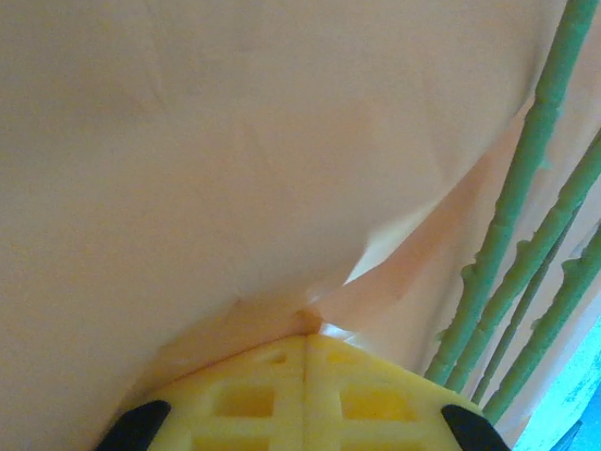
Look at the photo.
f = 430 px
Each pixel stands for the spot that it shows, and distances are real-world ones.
Operator: Compute the norm of the vector from pixel x=511, y=25 to pixel x=326, y=329.
Robot: Around 7.7 centimeters.
Operator: Give the depth of pixel x=285, y=406 relative to the camera.
Robot: Maybe 6.4 centimeters.
Operator: From the camera's point of view, is pixel x=308, y=254 more than 3.6 centimeters away? Write 1 for yes and 0 for no.
Robot: 1
Operator: Which is the more faraway one, pixel x=326, y=329 or pixel x=589, y=303?
Robot: I'd go with pixel x=589, y=303.
Operator: Please tell me the depth of pixel x=399, y=97 as seen from the camera.
Robot: Maybe 7.7 centimeters.
